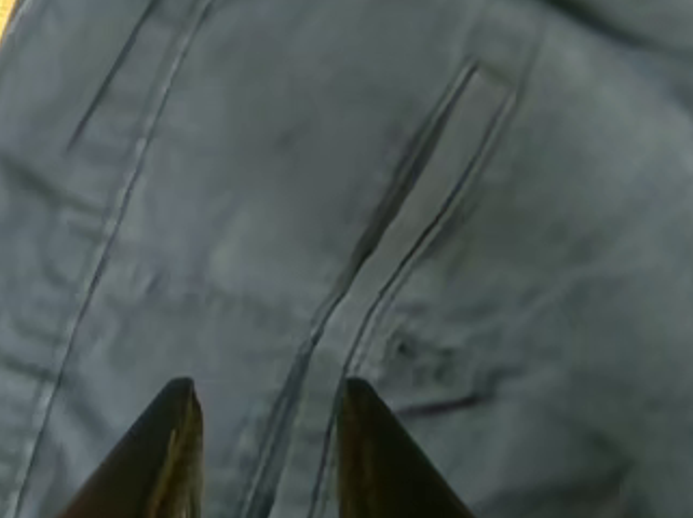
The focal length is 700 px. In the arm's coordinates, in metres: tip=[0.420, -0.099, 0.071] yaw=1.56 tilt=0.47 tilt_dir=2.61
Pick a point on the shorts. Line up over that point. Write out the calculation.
Shorts: pixel (491, 208)
Spot straight below the gripper: (189, 283)
Gap right in the image ≈ 0.085 m
Gap up in the image ≈ 0.017 m
Image right, in the arm's axes = (cos(yaw), sin(yaw)) = (cos(1.56), sin(1.56)) = (0.011, 1.000)
Image up, in the arm's axes = (-sin(yaw), cos(yaw)) = (-1.000, 0.011)
Move = gap right * image right + gap up * image up = 0.085 * (0.011, 1.000) + 0.017 * (-1.000, 0.011) = (-0.016, 0.085) m
New position = tip + move = (0.420, -0.099) + (-0.016, 0.085) = (0.404, -0.014) m
Length of the move = sqrt((-0.016)^2 + 0.085^2) = 0.086 m
Lined up before moving (within 0.02 m)? 0.086 >= 0.02, so no
